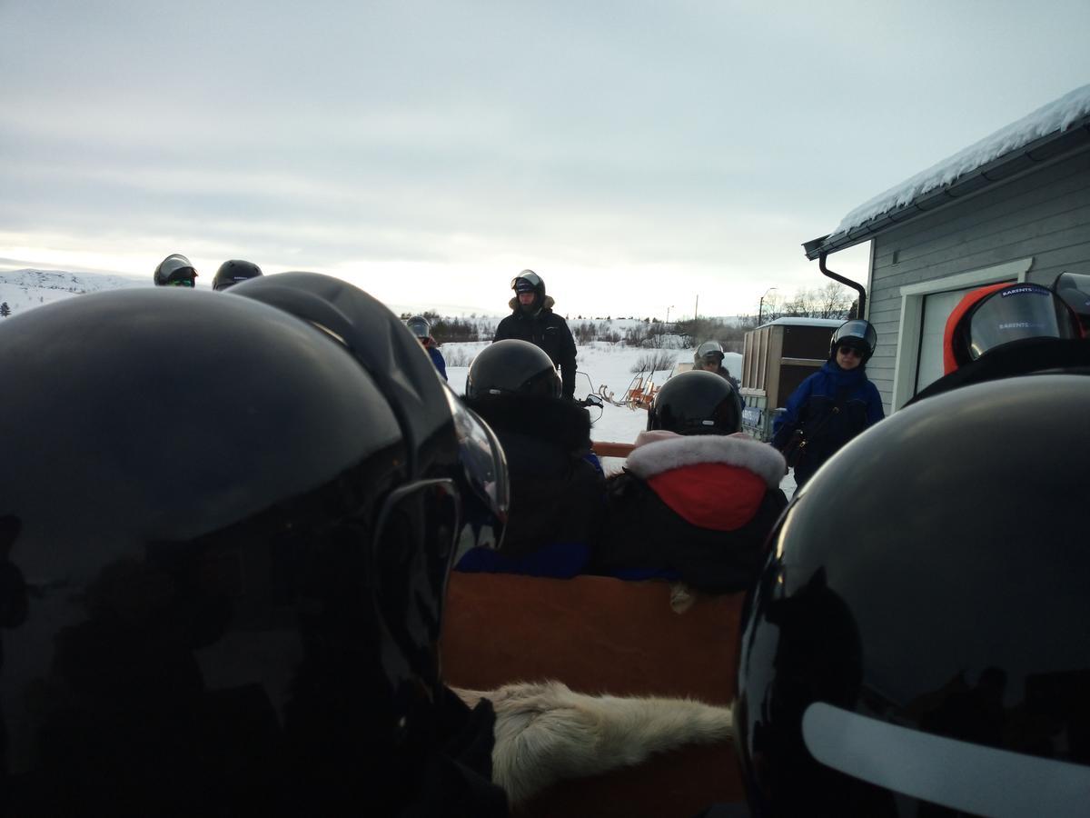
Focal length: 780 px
1. the depth at the shiny black helmet near 512,371, in m?
2.59
2. Depth reading at the black helmet near 1005,322, in m?
2.05
3. Estimate the true distance between the black helmet near 1005,322 and the shiny black helmet near 512,371. I need it in m.
1.42
